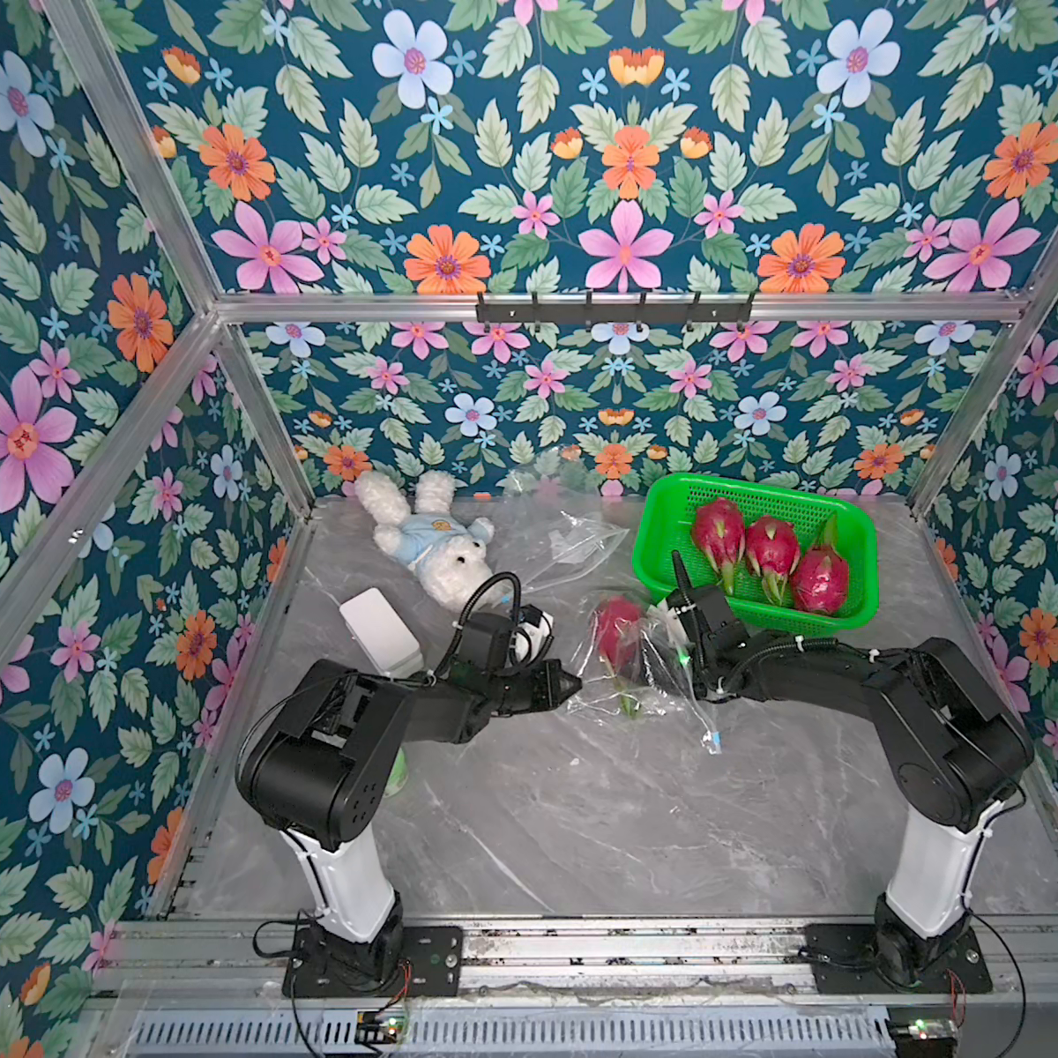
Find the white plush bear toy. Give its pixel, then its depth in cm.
(424, 532), 105.4 cm
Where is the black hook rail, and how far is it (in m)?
(534, 311), 0.927 m
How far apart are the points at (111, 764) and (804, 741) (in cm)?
90.2
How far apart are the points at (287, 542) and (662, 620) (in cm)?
75.4
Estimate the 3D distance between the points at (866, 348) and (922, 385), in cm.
13.4
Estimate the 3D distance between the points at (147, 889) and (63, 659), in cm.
34.2
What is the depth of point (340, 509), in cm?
122.5
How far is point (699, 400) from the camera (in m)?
1.096
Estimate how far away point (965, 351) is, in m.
1.022
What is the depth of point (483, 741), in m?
0.926
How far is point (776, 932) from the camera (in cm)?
77.8
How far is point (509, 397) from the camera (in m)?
1.094
